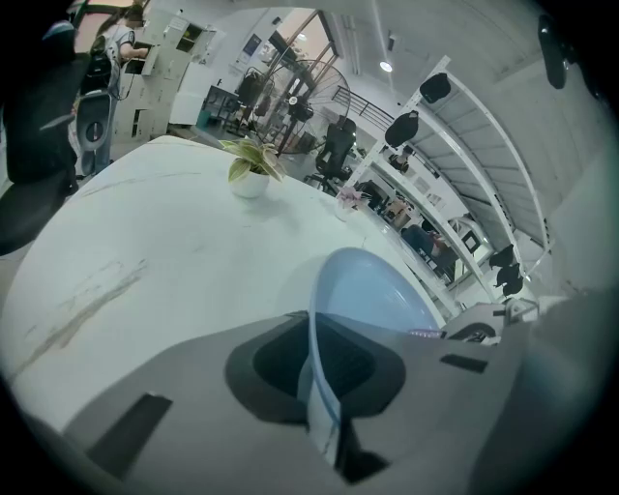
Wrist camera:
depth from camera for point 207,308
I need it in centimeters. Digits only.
8.5
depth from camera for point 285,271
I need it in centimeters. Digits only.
15.1
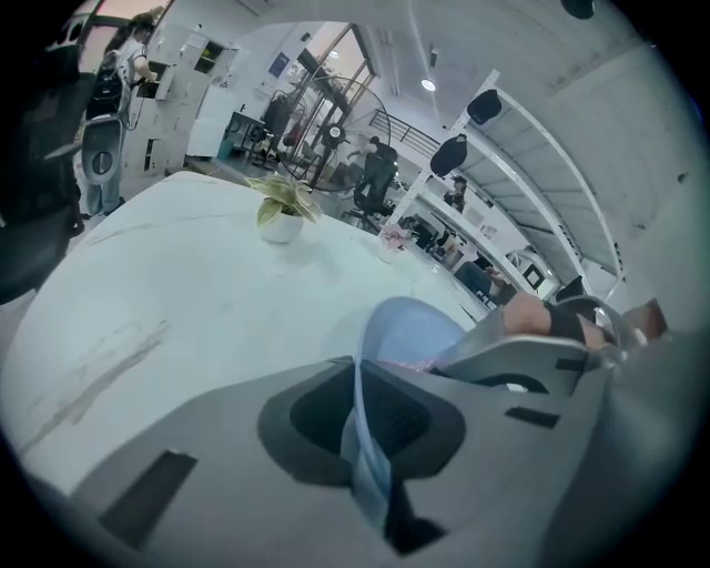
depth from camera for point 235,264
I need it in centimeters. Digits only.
14.2
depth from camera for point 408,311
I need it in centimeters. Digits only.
18.7
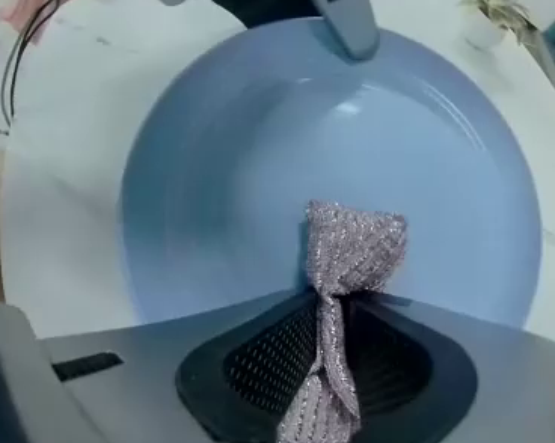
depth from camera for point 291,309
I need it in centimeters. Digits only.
9.4
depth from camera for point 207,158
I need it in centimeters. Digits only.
13.2
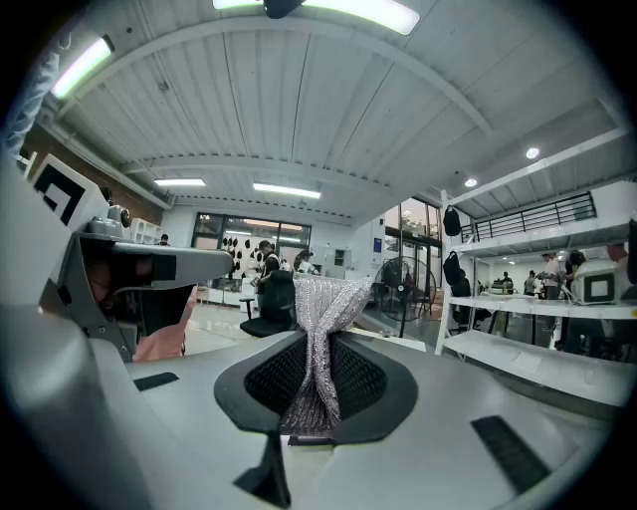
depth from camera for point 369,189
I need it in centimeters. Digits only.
254.2
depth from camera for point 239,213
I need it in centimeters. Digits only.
388.2
